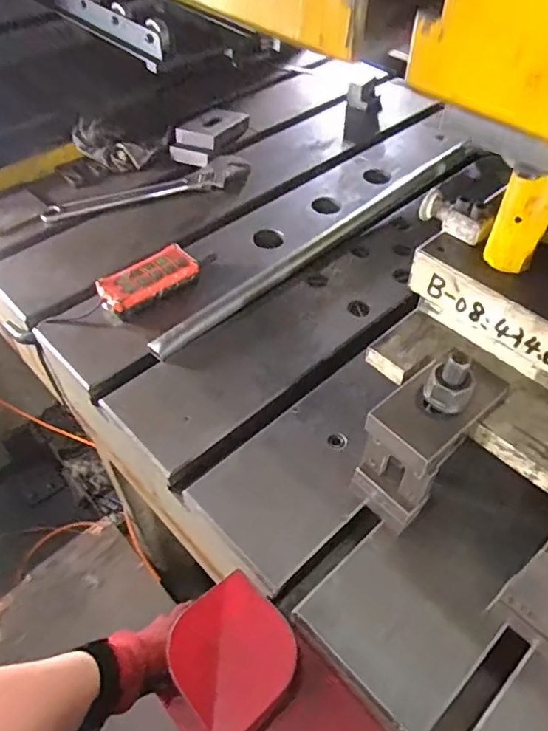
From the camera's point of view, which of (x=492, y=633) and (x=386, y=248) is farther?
(x=386, y=248)

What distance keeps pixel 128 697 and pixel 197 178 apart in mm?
983

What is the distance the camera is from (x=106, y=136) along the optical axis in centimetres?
125.7

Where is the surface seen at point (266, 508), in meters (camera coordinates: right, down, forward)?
(-0.010, 0.186, 0.715)

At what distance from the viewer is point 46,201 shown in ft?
3.96

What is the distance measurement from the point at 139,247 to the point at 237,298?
0.27m

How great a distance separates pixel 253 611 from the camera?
57.1 centimetres

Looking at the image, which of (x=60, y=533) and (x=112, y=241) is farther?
(x=60, y=533)

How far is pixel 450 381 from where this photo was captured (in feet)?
1.88

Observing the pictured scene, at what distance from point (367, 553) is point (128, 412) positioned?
0.39 metres

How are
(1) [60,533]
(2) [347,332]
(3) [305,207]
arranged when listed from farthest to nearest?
(1) [60,533]
(3) [305,207]
(2) [347,332]

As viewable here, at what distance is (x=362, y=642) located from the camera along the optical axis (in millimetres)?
605

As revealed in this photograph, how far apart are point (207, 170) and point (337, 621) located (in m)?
0.94

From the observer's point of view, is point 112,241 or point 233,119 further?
point 233,119

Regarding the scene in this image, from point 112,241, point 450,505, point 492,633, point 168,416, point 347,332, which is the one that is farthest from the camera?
point 112,241

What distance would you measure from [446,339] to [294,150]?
2.618 ft

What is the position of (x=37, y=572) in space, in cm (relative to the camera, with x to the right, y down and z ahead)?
(-62.7, 54.9, 145.7)

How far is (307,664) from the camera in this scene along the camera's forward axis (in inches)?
23.25

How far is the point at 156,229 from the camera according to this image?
1.08 m

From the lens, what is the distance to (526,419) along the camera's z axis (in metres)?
0.61

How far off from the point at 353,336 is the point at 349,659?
46.7 centimetres

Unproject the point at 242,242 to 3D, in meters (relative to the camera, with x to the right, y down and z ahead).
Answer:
(-0.061, -0.239, 1.067)

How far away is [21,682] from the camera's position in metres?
0.41
